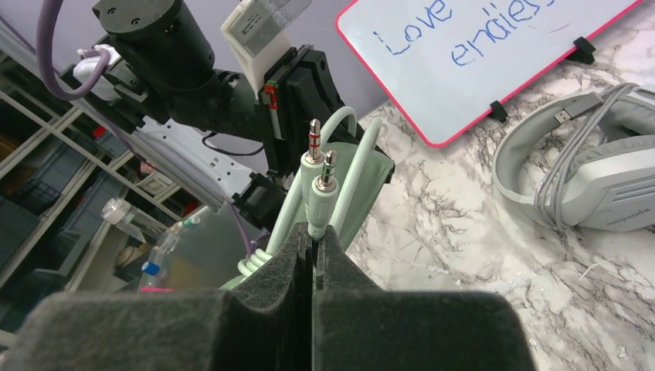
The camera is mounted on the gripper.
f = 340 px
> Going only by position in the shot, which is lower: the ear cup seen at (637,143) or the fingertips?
The fingertips.
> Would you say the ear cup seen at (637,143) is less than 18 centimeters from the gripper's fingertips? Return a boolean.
False
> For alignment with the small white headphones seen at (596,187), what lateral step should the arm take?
10.0 inches to the right.
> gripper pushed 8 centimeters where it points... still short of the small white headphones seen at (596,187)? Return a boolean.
True
